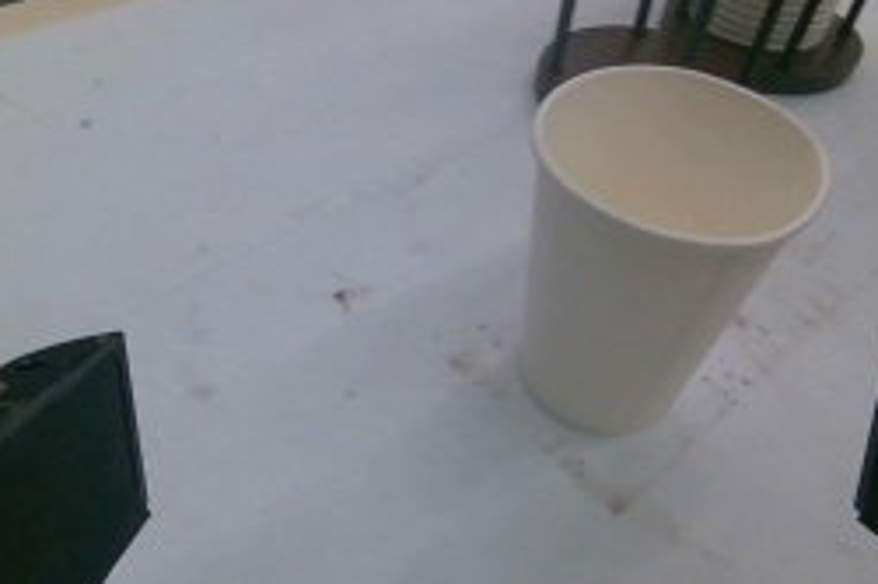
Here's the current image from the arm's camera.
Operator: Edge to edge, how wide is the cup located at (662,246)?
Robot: 60 millimetres
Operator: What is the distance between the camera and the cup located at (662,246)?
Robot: 171 millimetres
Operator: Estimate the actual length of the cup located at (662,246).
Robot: 104 millimetres
